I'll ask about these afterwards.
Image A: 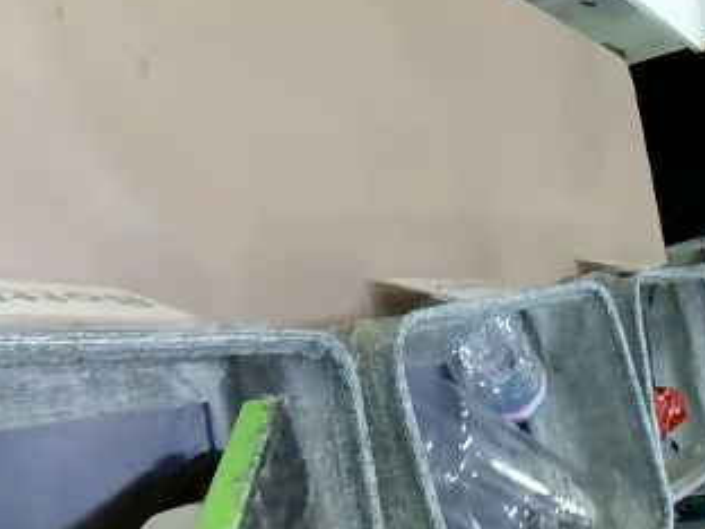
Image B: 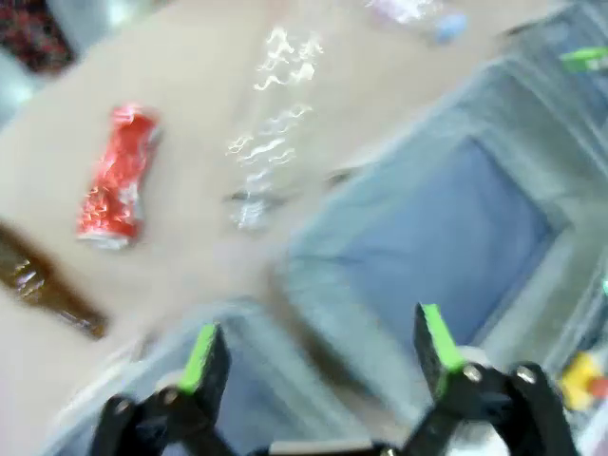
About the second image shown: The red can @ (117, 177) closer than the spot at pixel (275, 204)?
Yes.

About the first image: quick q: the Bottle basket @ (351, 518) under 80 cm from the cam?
Yes.

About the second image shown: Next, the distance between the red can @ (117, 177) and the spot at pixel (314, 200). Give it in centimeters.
roughly 18 cm

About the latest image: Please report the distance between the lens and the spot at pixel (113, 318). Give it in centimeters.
About 28 cm from the camera.

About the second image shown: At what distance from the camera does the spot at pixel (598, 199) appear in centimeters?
Looks like 26 cm.

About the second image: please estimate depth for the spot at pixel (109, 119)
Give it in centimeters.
The camera is 31 cm from the spot at pixel (109, 119).

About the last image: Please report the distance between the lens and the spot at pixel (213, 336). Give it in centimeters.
The depth is 12 cm.

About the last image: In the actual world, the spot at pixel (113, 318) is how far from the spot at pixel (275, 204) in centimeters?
Looks like 19 cm.

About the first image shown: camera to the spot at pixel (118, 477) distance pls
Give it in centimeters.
Its depth is about 38 cm.

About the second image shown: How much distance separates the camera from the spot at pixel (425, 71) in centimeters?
About 35 cm from the camera.

